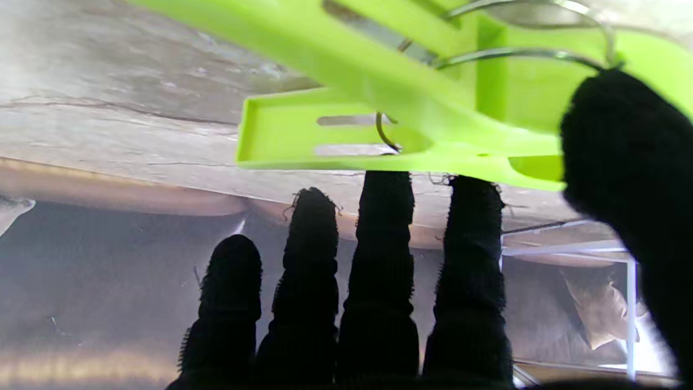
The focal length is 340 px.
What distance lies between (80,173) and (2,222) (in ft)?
0.28

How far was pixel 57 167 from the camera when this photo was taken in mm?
369

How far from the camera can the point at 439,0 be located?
71mm

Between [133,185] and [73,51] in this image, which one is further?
[133,185]

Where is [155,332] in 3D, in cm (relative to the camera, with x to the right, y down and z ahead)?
(-20.5, 14.8, 36.4)

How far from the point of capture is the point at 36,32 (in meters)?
0.11

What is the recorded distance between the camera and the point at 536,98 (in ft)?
0.23

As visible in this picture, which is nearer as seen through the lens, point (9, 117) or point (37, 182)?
point (9, 117)

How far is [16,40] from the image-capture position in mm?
120

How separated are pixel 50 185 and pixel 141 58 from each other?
0.35 m

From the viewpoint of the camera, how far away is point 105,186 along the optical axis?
0.39 metres

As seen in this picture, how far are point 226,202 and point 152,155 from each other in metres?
0.17

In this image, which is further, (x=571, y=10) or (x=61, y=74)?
(x=61, y=74)

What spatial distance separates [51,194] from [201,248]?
0.545ft

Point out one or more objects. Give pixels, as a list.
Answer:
- clip [385, 103]

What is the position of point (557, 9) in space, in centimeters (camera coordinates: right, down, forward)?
(4.8, -4.2, 7.8)

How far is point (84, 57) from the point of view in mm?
126

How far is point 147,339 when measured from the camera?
14.18 inches
